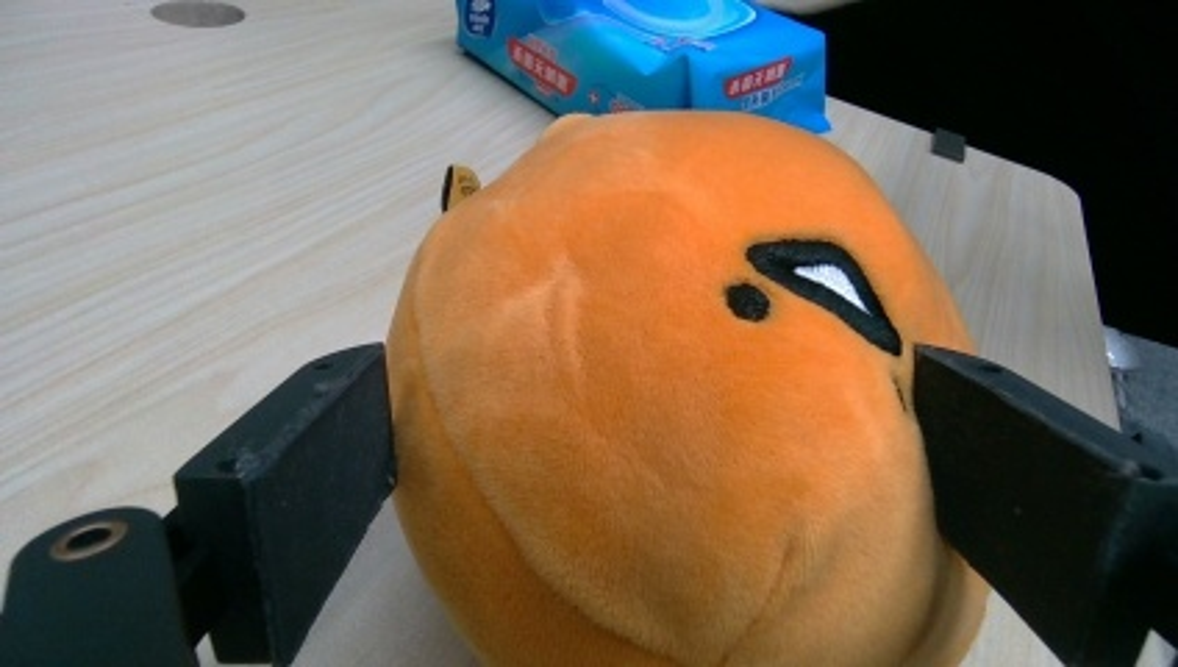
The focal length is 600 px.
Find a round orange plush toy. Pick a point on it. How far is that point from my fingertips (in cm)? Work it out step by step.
Where the fingertips would meet: at (643, 368), depth ≈ 11.2 cm
Round orange plush toy: at (676, 295), depth ≈ 8.0 cm
Ahead = object depth − fingertip depth = 8.0 − 11.2 = -3.2 cm
Right of the fingertips ≈ 0.1 cm
Down from the fingertips ≈ -1.2 cm
Distance = √(ahead² + right² + down²) = √((-3.2)² + 0.1² + (-1.2)²) = 3.4 cm
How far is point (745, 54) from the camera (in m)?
0.28
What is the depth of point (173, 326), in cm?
18.4
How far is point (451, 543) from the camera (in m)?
0.08
